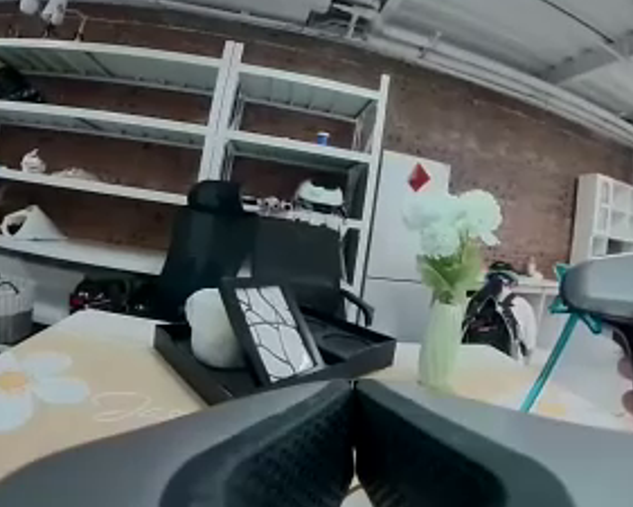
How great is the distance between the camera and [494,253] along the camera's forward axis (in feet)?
9.862

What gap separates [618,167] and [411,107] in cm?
297.2

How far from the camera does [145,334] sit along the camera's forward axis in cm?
51.1

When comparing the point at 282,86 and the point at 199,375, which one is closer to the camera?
the point at 199,375

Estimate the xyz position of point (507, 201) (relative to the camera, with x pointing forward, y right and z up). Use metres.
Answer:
(2.965, 1.854, 0.481)

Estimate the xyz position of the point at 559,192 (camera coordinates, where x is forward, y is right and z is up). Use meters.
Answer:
(3.070, 2.595, 0.612)

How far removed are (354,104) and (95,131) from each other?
1871 mm

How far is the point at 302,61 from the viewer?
249.0 centimetres

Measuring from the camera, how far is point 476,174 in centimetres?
287.0

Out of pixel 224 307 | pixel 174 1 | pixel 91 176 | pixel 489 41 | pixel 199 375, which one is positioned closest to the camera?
pixel 199 375

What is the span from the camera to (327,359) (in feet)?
1.611

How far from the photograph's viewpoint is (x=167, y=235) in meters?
2.360

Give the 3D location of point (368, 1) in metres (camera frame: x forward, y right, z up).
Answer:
(2.093, 0.354, 1.860)

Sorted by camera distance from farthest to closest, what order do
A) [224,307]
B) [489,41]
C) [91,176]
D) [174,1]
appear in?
[489,41]
[174,1]
[91,176]
[224,307]

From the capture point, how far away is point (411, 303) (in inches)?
87.51

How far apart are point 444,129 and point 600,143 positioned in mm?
2244

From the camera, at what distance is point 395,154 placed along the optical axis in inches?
82.18

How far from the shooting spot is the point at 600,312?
0.409ft

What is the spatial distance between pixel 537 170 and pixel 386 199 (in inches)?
81.33

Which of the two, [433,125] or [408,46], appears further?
[433,125]

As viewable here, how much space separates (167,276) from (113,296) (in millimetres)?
594

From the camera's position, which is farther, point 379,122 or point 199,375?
point 379,122

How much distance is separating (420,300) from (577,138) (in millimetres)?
2850
